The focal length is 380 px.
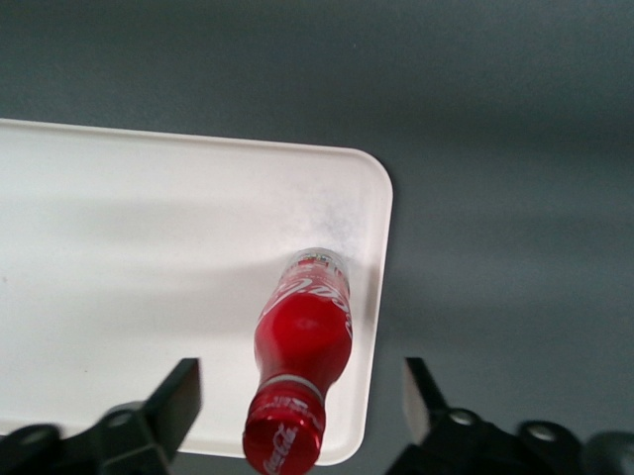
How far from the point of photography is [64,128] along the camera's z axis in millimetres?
289

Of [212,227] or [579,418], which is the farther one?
[579,418]

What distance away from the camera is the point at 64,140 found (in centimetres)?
29.1

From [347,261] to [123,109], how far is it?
0.207 meters

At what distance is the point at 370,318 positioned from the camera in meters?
0.311

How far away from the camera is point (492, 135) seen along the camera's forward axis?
0.931 feet

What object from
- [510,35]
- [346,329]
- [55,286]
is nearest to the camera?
[346,329]

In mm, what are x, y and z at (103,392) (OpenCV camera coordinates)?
(-190, 135, 330)

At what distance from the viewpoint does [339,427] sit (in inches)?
13.00

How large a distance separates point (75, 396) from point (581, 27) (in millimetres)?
497

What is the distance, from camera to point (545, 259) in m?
0.300

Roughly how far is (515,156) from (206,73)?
239 mm

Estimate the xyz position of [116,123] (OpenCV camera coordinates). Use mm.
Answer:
(-156, -87, 288)

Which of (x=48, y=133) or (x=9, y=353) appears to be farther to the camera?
(x=9, y=353)

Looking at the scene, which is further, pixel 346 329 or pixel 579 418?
pixel 579 418

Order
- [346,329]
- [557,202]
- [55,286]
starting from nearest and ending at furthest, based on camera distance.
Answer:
[346,329]
[557,202]
[55,286]

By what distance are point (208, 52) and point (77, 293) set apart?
22.0 centimetres

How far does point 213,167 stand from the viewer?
29.2cm

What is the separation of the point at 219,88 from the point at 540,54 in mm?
235

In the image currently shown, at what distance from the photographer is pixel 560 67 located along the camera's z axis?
0.274 m

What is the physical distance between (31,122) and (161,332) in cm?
19.3

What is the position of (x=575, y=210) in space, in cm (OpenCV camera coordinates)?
(19.6, -2.1, 29.2)

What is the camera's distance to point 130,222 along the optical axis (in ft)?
0.990
